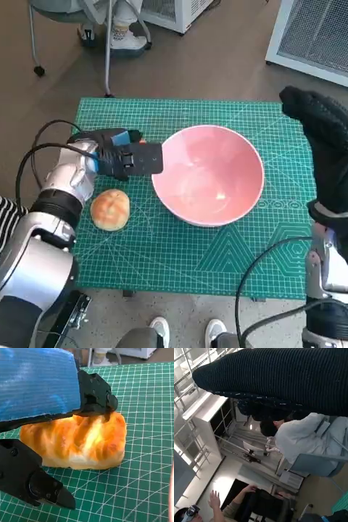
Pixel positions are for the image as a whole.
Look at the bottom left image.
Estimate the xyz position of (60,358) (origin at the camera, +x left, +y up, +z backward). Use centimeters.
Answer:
(1.2, 3.3, -7.3)

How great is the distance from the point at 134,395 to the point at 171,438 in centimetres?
8.0

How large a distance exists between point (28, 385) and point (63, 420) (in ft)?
0.342

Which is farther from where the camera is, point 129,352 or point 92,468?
point 129,352

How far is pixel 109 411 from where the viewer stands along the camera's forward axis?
0.161 metres

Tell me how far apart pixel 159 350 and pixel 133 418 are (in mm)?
1387

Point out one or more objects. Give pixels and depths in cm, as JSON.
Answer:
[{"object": "bread loaf", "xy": [76, 441], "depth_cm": 15.4}]

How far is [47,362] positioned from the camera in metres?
0.067

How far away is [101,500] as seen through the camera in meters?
0.154

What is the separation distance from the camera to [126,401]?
0.224 m

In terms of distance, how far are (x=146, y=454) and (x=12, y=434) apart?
17.7 cm

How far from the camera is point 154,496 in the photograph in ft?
0.481

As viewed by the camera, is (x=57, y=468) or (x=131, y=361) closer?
(x=57, y=468)

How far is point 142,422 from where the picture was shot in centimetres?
19.8

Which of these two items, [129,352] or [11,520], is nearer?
[11,520]

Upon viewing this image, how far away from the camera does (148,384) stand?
23.5cm

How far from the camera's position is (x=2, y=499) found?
0.576 feet

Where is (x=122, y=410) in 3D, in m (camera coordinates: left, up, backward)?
(-0.046, 0.031, -0.216)
